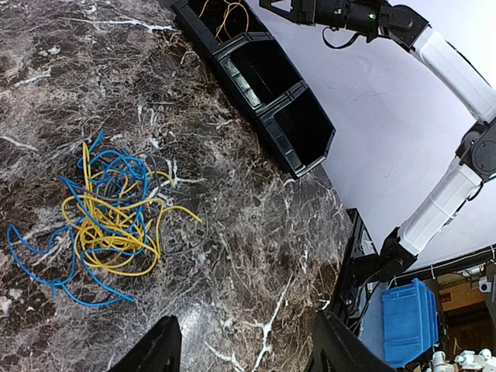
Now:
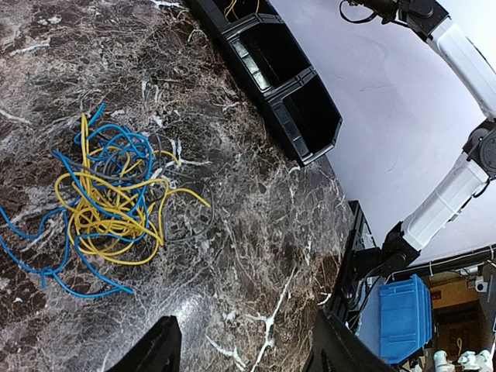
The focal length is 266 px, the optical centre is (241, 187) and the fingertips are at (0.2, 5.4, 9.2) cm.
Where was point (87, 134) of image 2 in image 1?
[88, 159]
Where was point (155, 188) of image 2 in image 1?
[152, 206]
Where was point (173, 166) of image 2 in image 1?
[170, 184]
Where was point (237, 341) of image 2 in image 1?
[235, 347]
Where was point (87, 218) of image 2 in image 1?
[91, 235]
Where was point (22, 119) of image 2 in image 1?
[29, 146]
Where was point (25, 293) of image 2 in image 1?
[37, 302]
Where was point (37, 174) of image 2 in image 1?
[45, 196]
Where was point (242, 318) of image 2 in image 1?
[240, 324]
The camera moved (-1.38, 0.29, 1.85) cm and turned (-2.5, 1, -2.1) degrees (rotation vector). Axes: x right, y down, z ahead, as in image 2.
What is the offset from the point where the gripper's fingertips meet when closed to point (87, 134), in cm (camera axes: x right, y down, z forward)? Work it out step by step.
Match in image 1: (88, 159)
Lens distortion: too large to triangulate
Depth by eye ≈ 16.4 cm
Right of the camera ≈ -10.9 cm
Down from the camera ≈ -3.7 cm
Offset = (right, down, depth) - fingertips = (-10.9, -3.7, 16.4) - (0.2, 5.4, 9.2) = (-11.1, -9.1, 7.2) cm
Would the fingertips close on that exact spot? no
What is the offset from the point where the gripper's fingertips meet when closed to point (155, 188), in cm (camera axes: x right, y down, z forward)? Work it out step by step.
Match in image 1: (152, 206)
Lens distortion: small
Without the rotation = (152, 206) rotated by (2.5, -1, 2.1) degrees = (147, 191)
Shift in x = 147 - 155 = -8 px, too small to triangulate
Depth by eye ≈ 23.8 cm
Right of the camera ≈ -8.0 cm
Down from the camera ≈ 0.1 cm
Offset = (right, down, depth) - fingertips = (-8.0, 0.1, 23.8) - (0.2, 5.4, 9.2) = (-8.2, -5.3, 14.6) cm
Would the fingertips close on that exact spot? no
